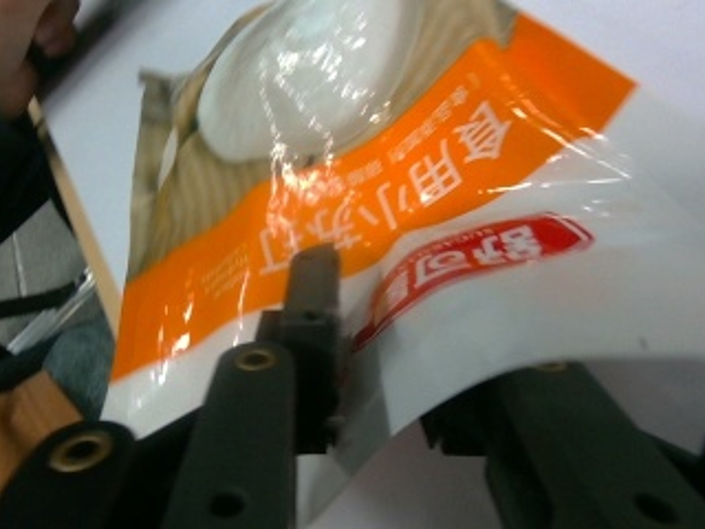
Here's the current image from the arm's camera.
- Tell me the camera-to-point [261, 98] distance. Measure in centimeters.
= 16.8
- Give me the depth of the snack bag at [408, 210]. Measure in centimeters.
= 11.9
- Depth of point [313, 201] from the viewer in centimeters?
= 14.3
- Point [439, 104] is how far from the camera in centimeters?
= 12.7
